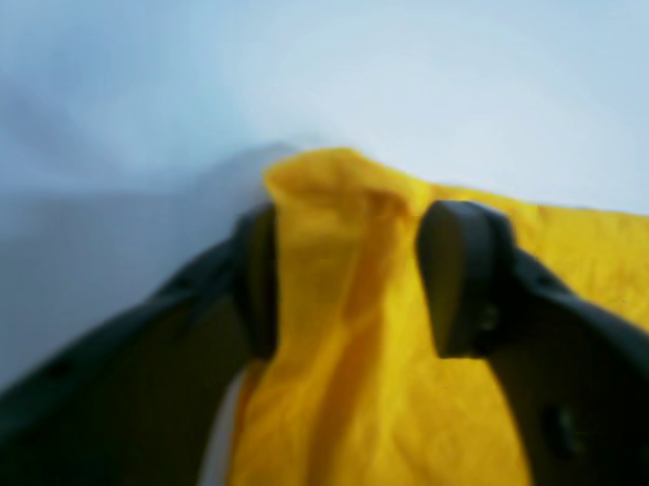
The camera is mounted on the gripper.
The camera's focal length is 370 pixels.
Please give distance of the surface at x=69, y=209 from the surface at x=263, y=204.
2 inches
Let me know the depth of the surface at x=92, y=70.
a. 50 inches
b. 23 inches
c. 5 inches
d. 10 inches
c
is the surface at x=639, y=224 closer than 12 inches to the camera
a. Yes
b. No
a
